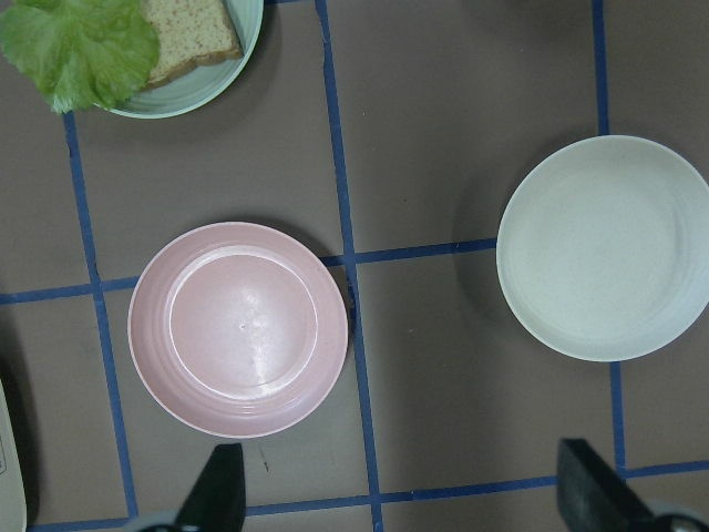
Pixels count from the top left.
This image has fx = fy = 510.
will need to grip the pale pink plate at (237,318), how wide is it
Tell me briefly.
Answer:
The real width of the pale pink plate at (237,318) is roughly 201 mm.
